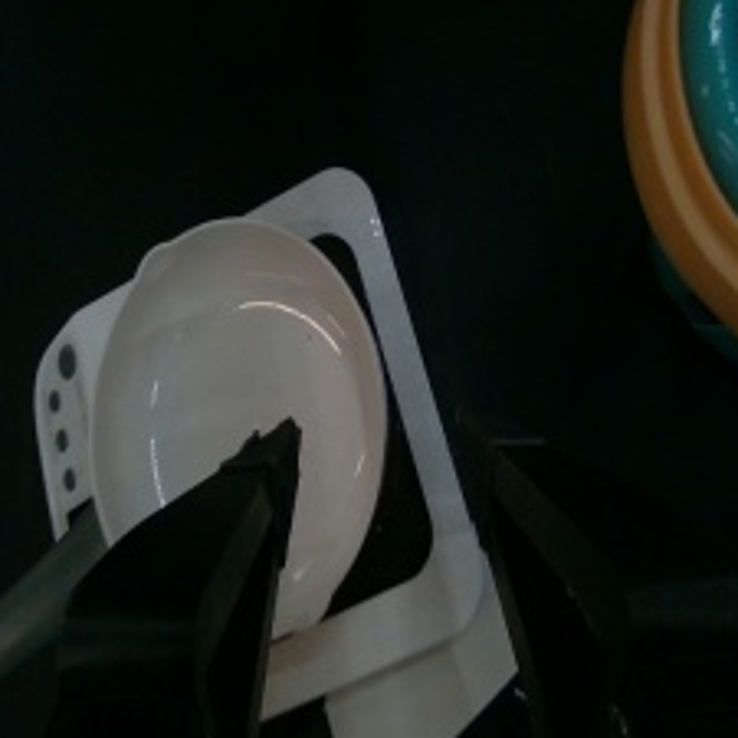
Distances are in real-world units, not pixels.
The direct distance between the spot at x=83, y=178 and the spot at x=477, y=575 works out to 25 cm.
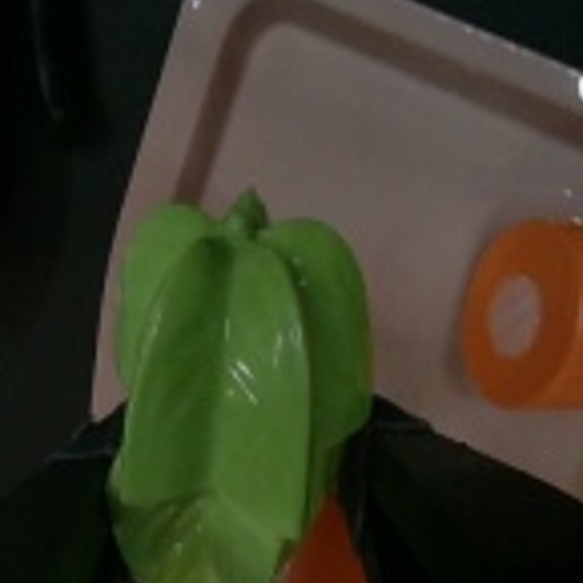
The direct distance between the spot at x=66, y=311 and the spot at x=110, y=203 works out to 3 cm.
